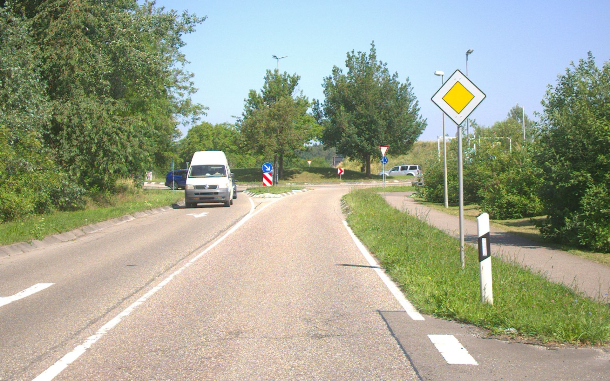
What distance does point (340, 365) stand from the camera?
843 cm

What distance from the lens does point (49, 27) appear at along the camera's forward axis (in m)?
38.6

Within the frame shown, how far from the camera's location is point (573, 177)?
23.6 m

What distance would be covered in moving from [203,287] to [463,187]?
40.0m

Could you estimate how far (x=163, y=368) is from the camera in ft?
27.4

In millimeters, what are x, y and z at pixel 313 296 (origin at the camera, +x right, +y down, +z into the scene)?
(124, 1281, 12777)

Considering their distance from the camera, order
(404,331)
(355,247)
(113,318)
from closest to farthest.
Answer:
1. (404,331)
2. (113,318)
3. (355,247)

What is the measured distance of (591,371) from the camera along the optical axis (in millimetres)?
8395

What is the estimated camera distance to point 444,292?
11867mm

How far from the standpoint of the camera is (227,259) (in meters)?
17.8

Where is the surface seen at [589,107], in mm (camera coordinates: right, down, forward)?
(6227, -1714, 23675)

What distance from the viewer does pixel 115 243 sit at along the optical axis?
2168cm

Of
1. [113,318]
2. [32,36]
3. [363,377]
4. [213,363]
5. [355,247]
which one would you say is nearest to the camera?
[363,377]

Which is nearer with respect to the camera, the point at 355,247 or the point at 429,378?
the point at 429,378

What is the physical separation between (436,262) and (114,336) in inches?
250

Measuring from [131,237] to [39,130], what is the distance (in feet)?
35.8

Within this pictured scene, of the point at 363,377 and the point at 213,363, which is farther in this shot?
the point at 213,363

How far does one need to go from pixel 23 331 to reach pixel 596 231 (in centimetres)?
1458

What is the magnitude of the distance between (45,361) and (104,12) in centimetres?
3544

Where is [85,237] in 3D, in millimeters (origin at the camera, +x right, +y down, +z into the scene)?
(-4824, 1121, 24135)

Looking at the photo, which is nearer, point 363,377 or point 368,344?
point 363,377

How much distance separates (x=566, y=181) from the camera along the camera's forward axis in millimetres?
23316

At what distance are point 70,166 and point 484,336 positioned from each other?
26.7m
